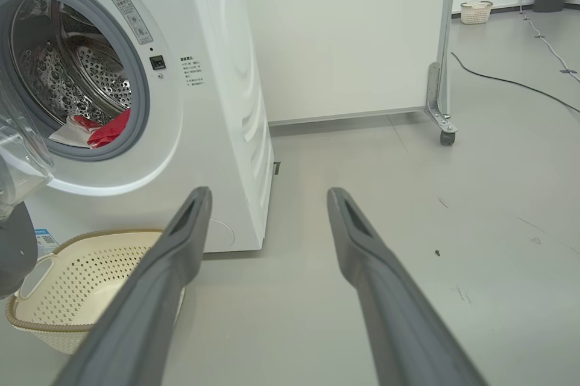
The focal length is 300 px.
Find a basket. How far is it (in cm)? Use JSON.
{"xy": [475, 10], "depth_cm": 223.1}
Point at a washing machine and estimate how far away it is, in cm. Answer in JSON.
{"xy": [111, 29], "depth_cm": 46.4}
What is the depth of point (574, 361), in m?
0.433
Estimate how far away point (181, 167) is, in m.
0.585
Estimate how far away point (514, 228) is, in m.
0.669
